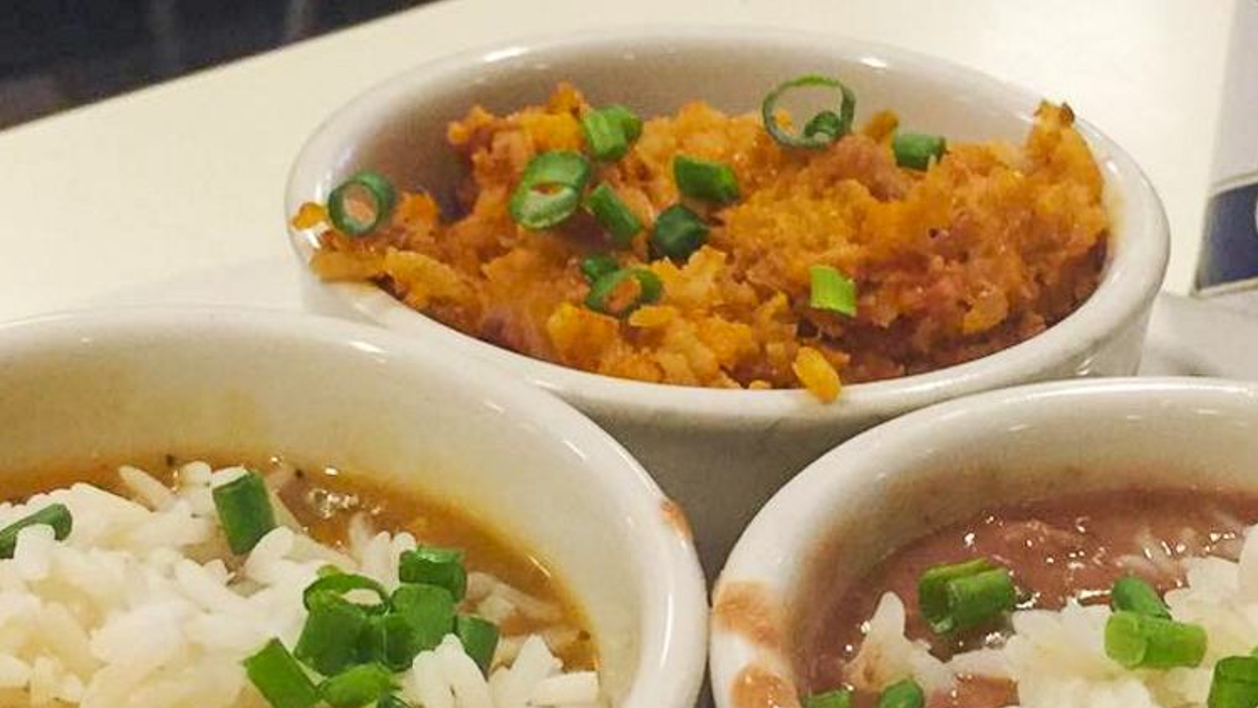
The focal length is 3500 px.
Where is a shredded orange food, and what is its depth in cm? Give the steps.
Location: (753, 249)
Endpoints: (319, 255), (1104, 249)
Span in pixels = √((1104 − 319)² + (255 − 249)²) = 785 px
Actual span ≈ 10.2 cm
Distance = focal length × actual span ÷ span in pixels = 3500 × 10.2 ÷ 785 = 45.5 cm
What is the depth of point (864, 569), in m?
0.407
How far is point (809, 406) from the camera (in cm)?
42.8
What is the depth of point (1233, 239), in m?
0.491
